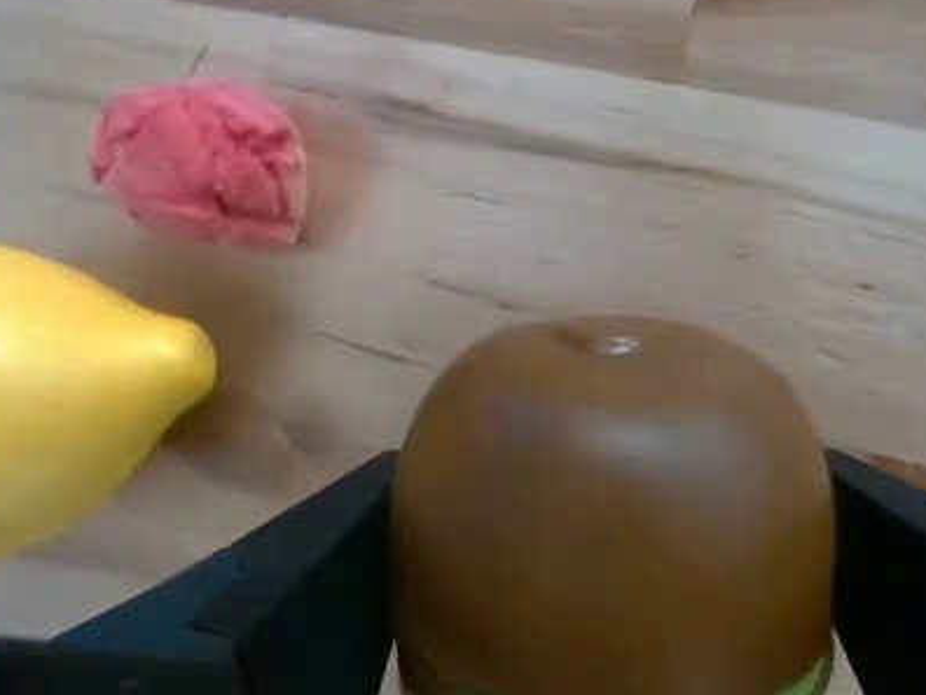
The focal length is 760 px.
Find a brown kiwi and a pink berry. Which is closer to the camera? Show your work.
Brown kiwi: pixel (613, 539), depth ~ 7.0 cm
Pink berry: pixel (206, 160), depth ~ 9.3 cm
Comparison: 7.0 < 9.3
Closer to the camera: brown kiwi
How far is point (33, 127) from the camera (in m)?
0.119
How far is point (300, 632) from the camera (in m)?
0.068
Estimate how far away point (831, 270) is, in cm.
10.4
